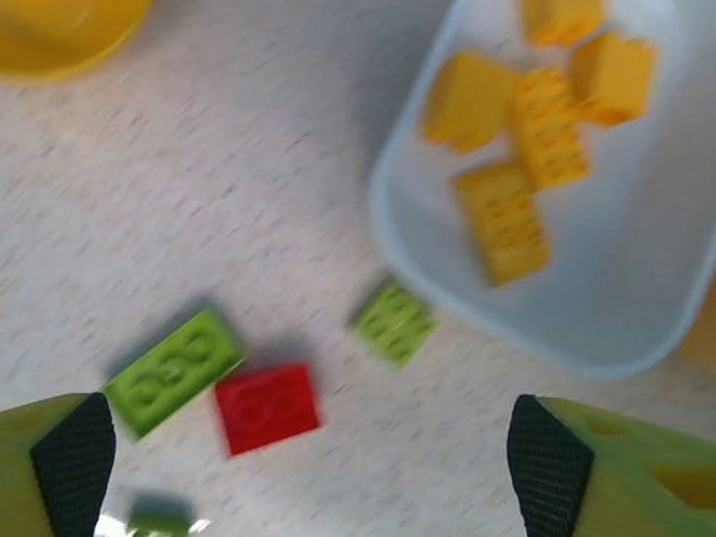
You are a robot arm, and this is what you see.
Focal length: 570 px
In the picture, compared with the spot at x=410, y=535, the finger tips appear higher.
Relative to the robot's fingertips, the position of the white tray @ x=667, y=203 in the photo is higher.
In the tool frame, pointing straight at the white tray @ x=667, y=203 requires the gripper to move down.
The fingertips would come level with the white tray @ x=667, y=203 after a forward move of 8.1 inches.
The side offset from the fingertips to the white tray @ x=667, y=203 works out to 7.4 inches to the right.
